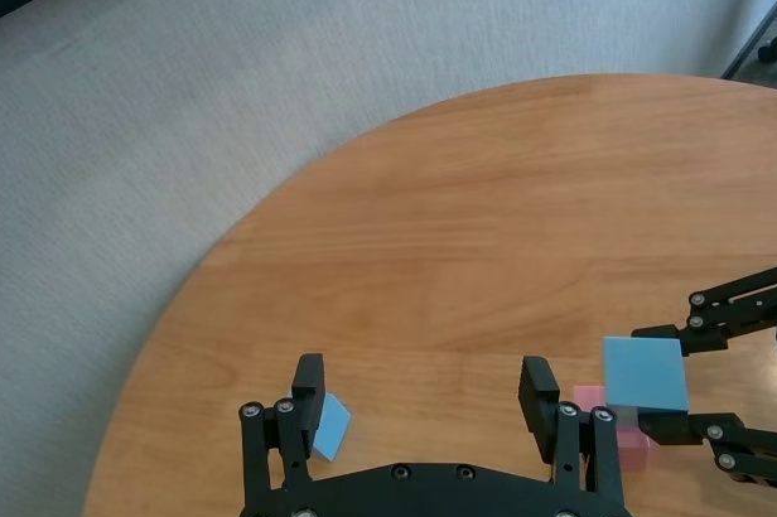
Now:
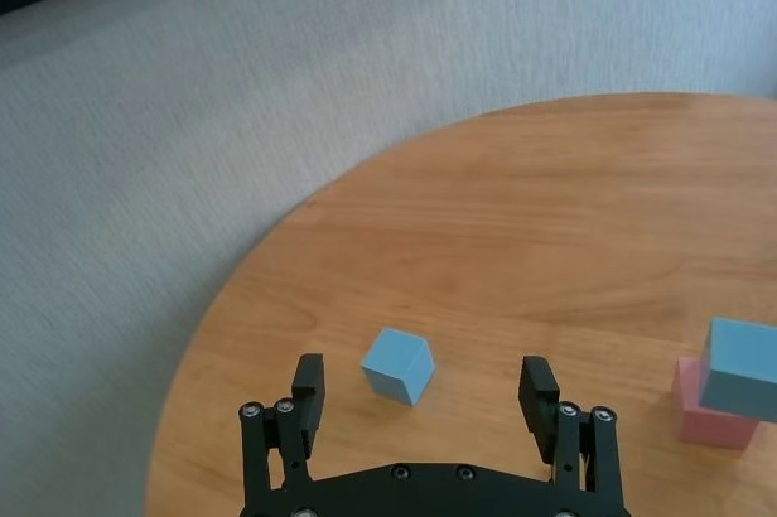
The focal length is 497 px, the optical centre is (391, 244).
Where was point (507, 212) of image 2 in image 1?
[419, 230]
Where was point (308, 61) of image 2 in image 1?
[194, 98]
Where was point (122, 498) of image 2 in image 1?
out of view
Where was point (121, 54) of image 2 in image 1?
out of view
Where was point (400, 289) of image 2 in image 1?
[316, 330]
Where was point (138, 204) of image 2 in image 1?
[33, 280]
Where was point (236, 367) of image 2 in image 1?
[158, 438]
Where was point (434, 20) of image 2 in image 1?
[327, 30]
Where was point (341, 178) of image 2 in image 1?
[256, 208]
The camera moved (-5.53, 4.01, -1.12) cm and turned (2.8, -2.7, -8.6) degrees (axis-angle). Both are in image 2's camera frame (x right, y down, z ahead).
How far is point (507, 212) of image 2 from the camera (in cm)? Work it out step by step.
Same point in image 1: (419, 230)
Lens distortion: small
Without the rotation = (419, 230) rotated by (-2.8, 2.7, 8.6) degrees = (442, 260)
Disparity in x = 442 − 507 = -65 px
Pixels from centre = 442 − 391 = 51 px
Depth = (focal length × move right − pixels from centre × move ahead) ÷ disparity = (497 × (-5.53) − 51 × (-1.12)) ÷ (-65) = (-2748.41 − (-57.12)) ÷ (-65) = -2691.29 ÷ (-65) = 41.4 cm
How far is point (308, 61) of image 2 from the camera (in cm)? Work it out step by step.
Same point in image 1: (194, 98)
Lens distortion: small
Without the rotation = (194, 98) rotated by (-2.8, 2.7, 8.6) degrees = (244, 101)
Disparity in x = 244 − 308 = -64 px
Pixels from centre = 244 − 391 = -147 px
Depth = (focal length × move right − pixels from centre × move ahead) ÷ disparity = (497 × (-5.53) − (-147) × (-1.12)) ÷ (-64) = (-2748.41 − 164.64) ÷ (-64) = -2913.05 ÷ (-64) = 45.5 cm
